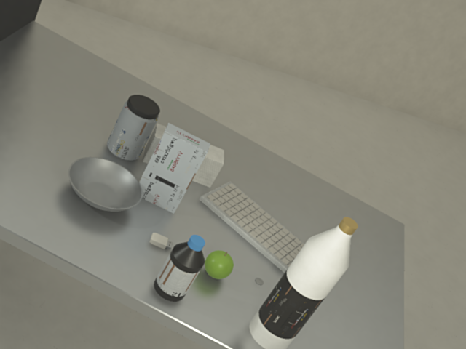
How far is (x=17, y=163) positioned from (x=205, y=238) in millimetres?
426

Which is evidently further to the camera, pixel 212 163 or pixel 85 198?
pixel 212 163

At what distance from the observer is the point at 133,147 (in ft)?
5.365

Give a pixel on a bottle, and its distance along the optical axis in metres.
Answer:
(303,286), 1.299 metres

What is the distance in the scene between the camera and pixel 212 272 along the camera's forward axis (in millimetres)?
1450

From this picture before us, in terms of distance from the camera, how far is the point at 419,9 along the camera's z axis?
4.080m

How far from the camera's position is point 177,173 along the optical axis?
1.530m

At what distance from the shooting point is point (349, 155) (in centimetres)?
370.2

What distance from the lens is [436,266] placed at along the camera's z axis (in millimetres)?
3228

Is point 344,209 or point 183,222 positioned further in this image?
point 344,209

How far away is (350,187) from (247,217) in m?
1.844

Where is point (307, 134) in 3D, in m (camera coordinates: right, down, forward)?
(0.383, -0.207, 3.679)

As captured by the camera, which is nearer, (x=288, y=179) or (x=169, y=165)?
(x=169, y=165)

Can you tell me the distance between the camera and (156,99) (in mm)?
1946

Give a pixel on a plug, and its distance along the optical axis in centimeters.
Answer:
[160,241], 147.2 centimeters

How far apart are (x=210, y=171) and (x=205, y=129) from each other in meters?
0.262

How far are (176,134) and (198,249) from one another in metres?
0.288

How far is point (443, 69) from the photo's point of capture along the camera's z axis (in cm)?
439.3

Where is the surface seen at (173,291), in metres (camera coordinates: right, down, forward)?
(-0.112, 0.222, 1.354)
